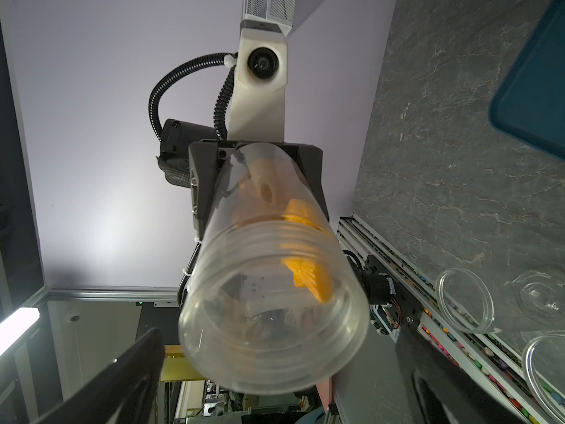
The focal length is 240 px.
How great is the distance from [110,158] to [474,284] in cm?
84.2

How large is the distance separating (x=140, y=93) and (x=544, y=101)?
77.4cm

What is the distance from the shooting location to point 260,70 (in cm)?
16.2

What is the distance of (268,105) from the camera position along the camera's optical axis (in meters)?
0.181

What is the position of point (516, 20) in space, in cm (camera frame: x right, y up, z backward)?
(32.9, 25.0, -33.2)

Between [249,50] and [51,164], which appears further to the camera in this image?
[51,164]

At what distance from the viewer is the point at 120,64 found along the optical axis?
582mm

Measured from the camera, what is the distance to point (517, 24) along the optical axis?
331mm

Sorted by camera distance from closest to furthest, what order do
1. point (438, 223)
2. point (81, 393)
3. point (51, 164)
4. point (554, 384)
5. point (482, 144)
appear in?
point (81, 393)
point (554, 384)
point (482, 144)
point (438, 223)
point (51, 164)

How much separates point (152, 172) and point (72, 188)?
21.6cm

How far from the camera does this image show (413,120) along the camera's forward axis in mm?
520

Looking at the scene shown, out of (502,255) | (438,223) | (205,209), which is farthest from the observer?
(438,223)

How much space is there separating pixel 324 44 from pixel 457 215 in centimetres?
51.3

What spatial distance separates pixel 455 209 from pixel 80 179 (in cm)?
88.2

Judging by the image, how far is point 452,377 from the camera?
7.4 cm

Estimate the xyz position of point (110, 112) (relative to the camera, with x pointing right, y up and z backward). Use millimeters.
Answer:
(-444, 240, -610)

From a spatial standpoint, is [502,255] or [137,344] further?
[502,255]

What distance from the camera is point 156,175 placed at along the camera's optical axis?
674 millimetres

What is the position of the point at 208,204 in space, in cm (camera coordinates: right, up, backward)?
(-4.4, 0.4, -14.3)

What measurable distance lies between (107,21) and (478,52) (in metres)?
0.773

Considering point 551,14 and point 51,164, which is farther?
point 51,164

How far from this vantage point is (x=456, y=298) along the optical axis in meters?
0.400

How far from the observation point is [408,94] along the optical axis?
540mm
